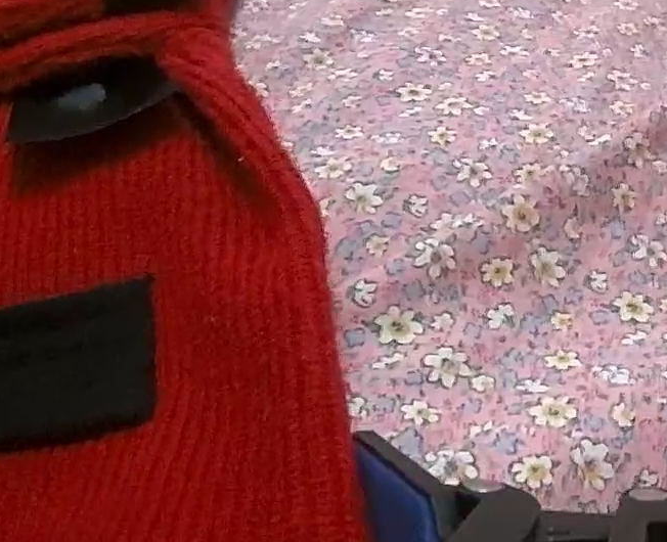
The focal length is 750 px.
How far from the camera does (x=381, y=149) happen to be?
24.8 cm

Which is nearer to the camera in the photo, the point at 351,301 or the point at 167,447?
the point at 167,447

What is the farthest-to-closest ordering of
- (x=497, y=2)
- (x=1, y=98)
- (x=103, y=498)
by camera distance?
(x=497, y=2), (x=1, y=98), (x=103, y=498)

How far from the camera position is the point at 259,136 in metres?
0.22

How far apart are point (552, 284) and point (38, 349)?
14.4cm

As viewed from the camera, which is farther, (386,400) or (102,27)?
(102,27)

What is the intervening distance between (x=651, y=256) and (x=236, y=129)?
0.13 metres

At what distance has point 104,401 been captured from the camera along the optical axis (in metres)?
0.18

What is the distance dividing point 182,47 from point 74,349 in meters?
0.13

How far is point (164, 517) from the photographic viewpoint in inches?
6.31

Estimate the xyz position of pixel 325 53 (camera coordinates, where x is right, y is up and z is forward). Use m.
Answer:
(-0.001, 0.084, 0.290)

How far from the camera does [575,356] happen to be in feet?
0.64

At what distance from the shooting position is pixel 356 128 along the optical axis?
25.8 centimetres

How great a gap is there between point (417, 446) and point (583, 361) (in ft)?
0.18

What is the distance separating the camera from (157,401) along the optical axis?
18.4cm

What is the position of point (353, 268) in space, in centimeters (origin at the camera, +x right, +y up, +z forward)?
(0.6, 0.1, 21.6)

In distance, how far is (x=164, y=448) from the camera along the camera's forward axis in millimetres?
174

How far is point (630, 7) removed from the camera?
0.980ft

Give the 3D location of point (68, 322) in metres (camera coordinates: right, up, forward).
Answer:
(-0.072, -0.014, 0.197)

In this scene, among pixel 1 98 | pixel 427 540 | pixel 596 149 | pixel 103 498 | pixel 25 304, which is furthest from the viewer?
pixel 1 98

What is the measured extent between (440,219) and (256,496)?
104mm

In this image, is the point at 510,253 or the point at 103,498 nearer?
the point at 103,498

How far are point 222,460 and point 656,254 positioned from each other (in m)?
0.14
